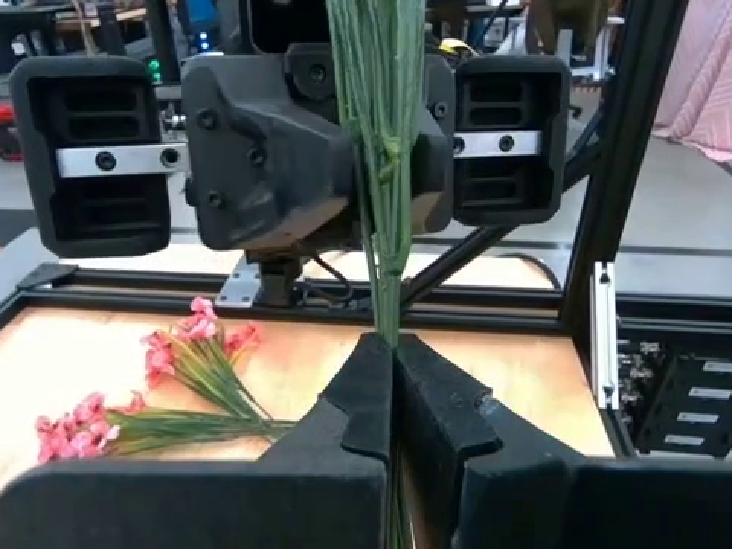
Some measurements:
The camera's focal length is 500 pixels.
> Next: the surface at (391, 35) or the surface at (243, 165), which is closer to the camera?
The surface at (391, 35)
> Next: the surface at (534, 438) or the surface at (723, 176), which is closer to the camera?
The surface at (534, 438)
> Next: the surface at (197, 28) or the surface at (115, 407), which is closer to the camera?
The surface at (115, 407)
> Report the depth value at the surface at (433, 414).
Approximately 72 mm
> How far would I have to move to get from the surface at (723, 176) to the surface at (433, 414) in a straight line?
Approximately 4113 mm
